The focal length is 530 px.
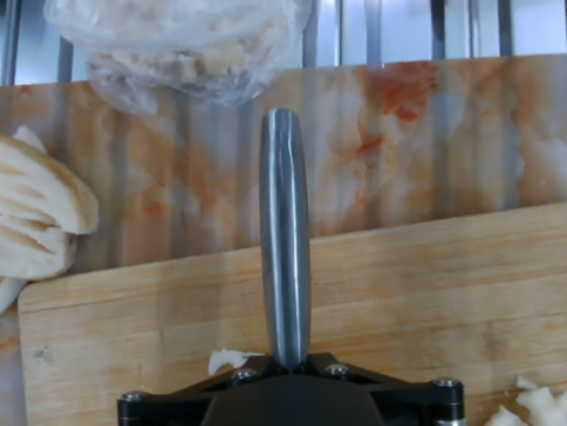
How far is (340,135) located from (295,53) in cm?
6.1

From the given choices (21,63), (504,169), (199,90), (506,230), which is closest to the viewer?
(506,230)

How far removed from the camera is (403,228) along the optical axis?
0.301 meters

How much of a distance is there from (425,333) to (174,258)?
0.157 m

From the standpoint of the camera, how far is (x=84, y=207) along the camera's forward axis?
12.93 inches

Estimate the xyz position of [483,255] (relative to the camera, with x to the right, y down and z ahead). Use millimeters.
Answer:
(111, 23, 294)

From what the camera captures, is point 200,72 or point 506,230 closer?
point 506,230

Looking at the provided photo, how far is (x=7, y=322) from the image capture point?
34.1 centimetres

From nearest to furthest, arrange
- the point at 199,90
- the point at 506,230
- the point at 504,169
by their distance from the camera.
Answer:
the point at 506,230 < the point at 504,169 < the point at 199,90

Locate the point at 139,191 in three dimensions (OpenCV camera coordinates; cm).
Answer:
(-9.1, -1.4, 34.2)

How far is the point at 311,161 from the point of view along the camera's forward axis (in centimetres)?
33.1

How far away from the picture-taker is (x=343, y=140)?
1.082 feet

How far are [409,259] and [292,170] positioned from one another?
6.11 inches

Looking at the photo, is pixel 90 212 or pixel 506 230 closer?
pixel 506 230

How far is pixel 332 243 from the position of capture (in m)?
0.305

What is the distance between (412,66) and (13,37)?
26.8 cm

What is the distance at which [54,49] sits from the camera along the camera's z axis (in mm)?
365

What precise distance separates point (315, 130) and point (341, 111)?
20 mm

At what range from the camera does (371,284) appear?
0.299 m

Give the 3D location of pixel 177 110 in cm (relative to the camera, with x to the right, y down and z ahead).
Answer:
(-6.8, -6.6, 34.6)

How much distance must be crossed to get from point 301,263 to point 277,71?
0.659 ft

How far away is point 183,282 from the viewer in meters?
0.313
